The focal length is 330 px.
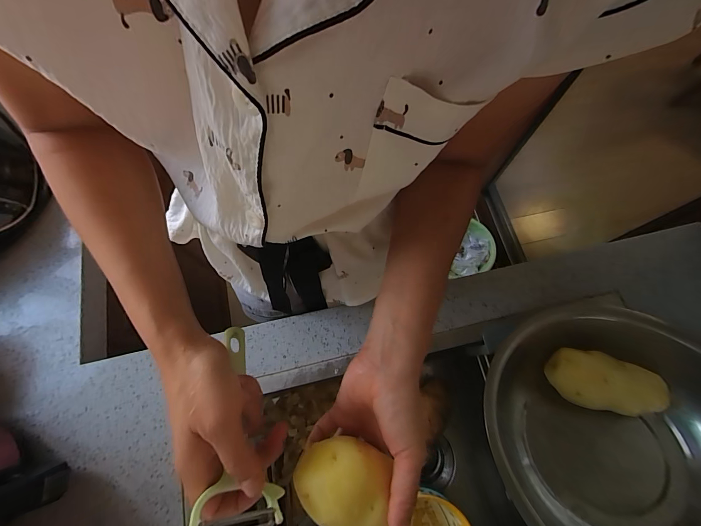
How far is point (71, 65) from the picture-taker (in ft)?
0.55

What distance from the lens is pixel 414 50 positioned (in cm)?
17.3

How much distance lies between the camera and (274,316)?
26.06 inches

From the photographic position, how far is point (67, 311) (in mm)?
498

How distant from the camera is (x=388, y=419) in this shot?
10.22 inches

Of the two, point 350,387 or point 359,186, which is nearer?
point 359,186

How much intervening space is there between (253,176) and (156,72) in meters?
0.08

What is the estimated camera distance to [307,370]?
0.47 m

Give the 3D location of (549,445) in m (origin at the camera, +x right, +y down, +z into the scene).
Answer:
(0.279, 0.256, 0.456)

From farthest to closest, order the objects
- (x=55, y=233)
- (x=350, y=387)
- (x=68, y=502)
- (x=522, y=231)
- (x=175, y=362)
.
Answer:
(x=522, y=231)
(x=55, y=233)
(x=68, y=502)
(x=350, y=387)
(x=175, y=362)

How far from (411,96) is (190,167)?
196mm

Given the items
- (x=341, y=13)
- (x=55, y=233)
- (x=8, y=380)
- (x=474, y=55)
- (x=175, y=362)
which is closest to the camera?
(x=341, y=13)

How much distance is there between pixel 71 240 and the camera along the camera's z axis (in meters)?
0.53

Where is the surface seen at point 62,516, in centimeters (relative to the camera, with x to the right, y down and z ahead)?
(-37.1, 32.6, 41.9)

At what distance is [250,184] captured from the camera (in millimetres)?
208

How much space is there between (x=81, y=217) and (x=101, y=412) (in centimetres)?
33.7

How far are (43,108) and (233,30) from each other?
207 mm

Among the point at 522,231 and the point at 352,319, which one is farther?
the point at 522,231

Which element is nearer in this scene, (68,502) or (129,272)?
(129,272)

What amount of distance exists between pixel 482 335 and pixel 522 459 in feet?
0.55

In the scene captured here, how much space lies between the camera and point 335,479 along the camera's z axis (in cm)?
24.8

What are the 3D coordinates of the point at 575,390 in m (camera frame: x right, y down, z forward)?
(0.310, 0.175, 0.447)

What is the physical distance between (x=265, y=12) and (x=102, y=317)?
1.909 feet
